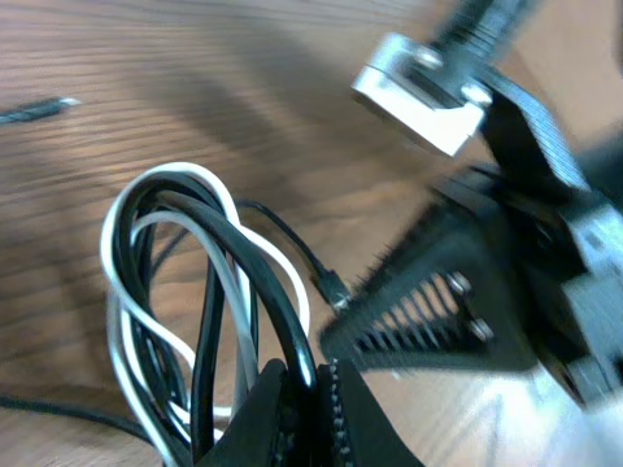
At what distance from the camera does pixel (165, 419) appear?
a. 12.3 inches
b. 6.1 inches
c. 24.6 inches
b
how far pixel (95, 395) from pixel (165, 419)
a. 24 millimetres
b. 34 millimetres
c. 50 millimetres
c
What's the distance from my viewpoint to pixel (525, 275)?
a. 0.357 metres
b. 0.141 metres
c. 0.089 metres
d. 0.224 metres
b
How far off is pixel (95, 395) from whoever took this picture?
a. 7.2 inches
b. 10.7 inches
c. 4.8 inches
a
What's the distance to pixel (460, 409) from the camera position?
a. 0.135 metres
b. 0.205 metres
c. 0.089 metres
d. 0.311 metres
d
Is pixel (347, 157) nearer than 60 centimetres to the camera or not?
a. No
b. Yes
b
